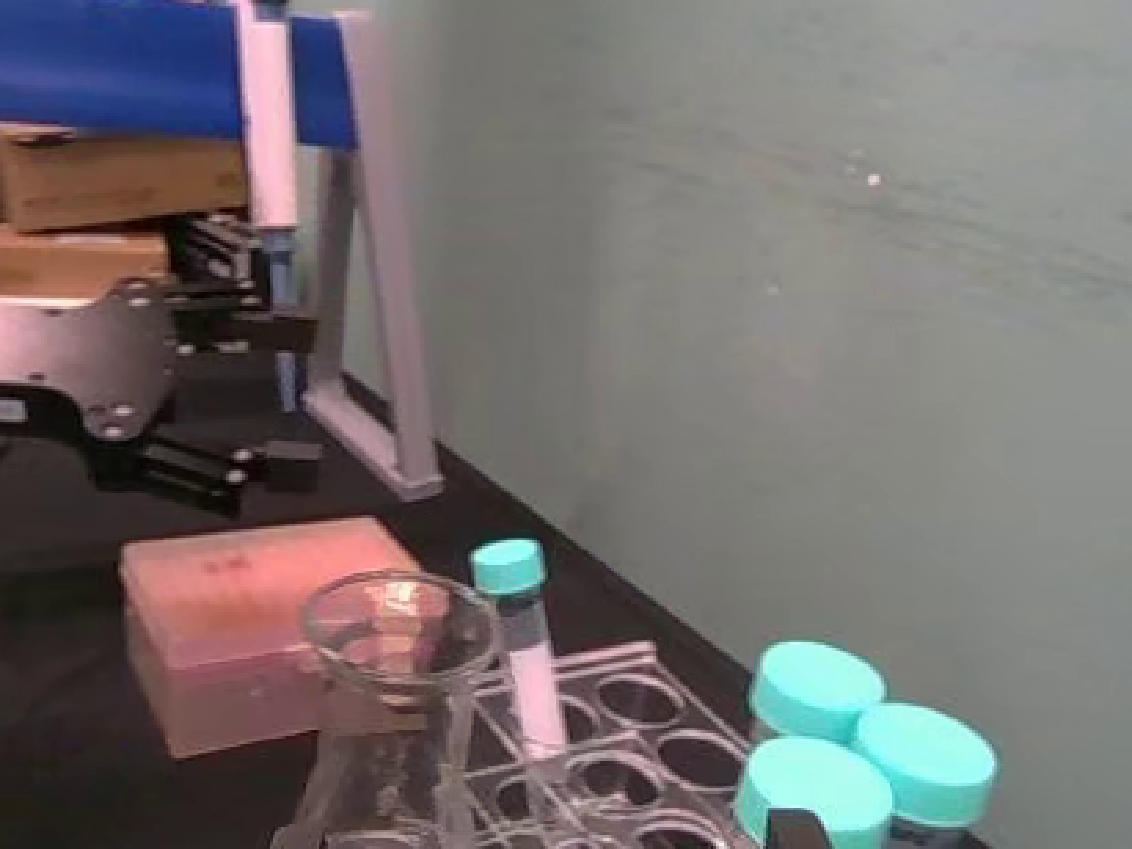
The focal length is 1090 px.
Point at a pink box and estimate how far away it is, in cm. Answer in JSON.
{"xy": [221, 660], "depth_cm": 40.7}
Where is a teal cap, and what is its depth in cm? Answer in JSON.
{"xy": [937, 764], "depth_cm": 26.3}
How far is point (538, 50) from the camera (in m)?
1.208
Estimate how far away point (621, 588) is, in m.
0.594
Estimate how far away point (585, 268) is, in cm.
118.6
